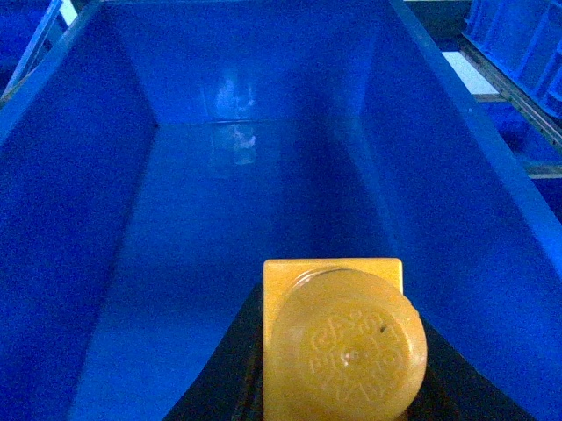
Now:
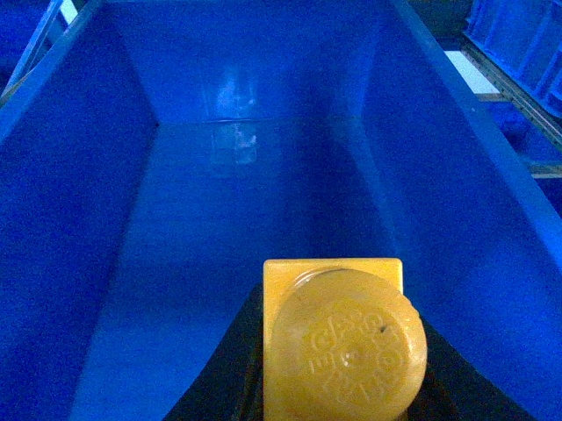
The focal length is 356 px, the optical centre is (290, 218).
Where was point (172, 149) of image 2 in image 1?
[171, 150]
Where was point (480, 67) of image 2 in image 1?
[479, 68]
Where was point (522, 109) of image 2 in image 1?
[520, 109]
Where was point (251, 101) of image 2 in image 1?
[250, 102]
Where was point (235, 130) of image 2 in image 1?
[235, 131]
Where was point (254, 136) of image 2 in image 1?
[253, 137]
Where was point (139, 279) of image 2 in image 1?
[138, 279]
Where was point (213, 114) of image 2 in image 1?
[212, 115]
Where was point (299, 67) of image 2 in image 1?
[298, 68]
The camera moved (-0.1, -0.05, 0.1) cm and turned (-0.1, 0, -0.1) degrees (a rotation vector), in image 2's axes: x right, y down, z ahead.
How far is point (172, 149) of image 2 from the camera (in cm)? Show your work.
Match in image 1: (171, 150)
Lens distortion: small
Corrected for the turn = (171, 150) rotated by (0.1, 0, 0.1) degrees = (171, 149)
Disparity in x = 171 - 172 = -1 px, too small to triangulate
Depth by eye ~ 47.8 cm
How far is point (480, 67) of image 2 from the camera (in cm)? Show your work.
Match in image 1: (479, 68)
Lens distortion: small
Corrected for the turn = (479, 68) rotated by (0.1, 0, 0.1) degrees = (479, 68)
Disparity in x = 479 - 480 = -1 px, too small to triangulate
Depth by eye ~ 75.2 cm
